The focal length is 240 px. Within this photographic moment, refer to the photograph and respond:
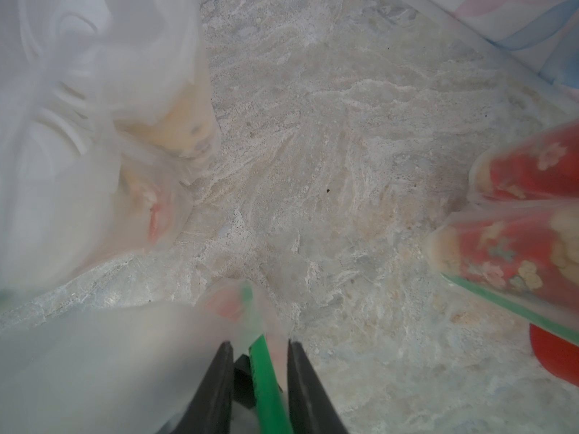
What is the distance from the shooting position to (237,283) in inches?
11.28

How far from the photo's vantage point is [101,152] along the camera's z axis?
0.403 feet

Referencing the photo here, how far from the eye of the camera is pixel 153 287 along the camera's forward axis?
276 mm

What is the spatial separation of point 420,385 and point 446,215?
0.197m

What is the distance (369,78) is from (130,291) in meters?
0.384

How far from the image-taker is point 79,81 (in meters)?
0.114

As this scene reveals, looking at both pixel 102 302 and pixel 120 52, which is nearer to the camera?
pixel 120 52

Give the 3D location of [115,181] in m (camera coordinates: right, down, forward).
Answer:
(-0.100, -0.019, 0.130)

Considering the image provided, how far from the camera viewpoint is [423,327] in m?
0.316

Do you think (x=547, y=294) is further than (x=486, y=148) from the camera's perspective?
No

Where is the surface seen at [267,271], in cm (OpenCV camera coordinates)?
(-2.9, 6.3, 29.5)

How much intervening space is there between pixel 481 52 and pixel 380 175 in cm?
20.5

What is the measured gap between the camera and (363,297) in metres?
0.309

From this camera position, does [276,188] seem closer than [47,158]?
No

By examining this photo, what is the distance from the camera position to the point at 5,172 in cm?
10.0

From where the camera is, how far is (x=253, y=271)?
0.293 m

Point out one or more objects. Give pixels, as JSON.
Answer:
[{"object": "green straw", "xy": [266, 379]}]

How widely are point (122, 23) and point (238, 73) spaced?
20.5 cm
